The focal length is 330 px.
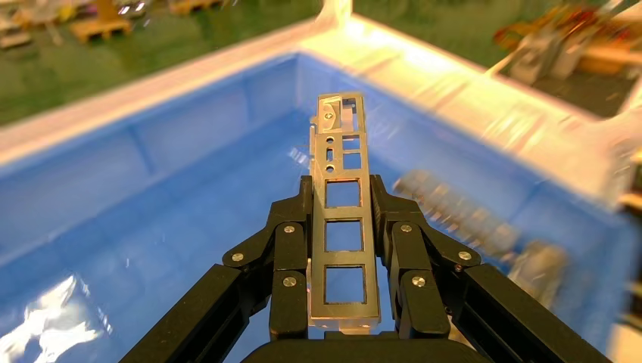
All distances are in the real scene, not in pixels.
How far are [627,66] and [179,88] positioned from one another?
1.594m

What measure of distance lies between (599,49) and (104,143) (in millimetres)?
1645

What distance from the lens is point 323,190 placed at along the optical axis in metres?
0.152

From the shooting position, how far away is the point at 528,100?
0.485 meters

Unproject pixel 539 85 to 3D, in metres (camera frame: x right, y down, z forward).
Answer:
(0.816, -0.378, 1.224)

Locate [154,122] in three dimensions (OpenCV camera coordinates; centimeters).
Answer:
(-15.1, -5.7, 29.6)

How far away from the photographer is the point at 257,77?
361 millimetres

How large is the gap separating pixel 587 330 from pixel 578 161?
288 mm

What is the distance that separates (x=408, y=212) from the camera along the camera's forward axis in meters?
0.130

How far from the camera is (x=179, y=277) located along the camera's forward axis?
0.259m

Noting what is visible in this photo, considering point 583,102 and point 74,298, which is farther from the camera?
point 583,102

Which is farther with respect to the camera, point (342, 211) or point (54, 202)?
point (54, 202)

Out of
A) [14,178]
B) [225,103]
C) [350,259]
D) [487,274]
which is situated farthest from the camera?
[225,103]

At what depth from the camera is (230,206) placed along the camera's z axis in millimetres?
310

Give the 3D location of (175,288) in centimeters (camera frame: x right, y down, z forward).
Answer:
(-11.3, 8.0, 25.3)

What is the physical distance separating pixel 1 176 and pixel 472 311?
308 millimetres

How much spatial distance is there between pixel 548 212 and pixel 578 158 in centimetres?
18.2

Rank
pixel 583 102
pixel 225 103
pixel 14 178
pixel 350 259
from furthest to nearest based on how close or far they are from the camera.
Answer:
pixel 583 102, pixel 225 103, pixel 14 178, pixel 350 259

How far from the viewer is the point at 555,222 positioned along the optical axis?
0.905ft

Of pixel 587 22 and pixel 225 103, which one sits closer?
pixel 225 103

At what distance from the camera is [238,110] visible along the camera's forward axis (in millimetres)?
362

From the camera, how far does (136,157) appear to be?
29.9 cm

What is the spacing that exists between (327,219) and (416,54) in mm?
511
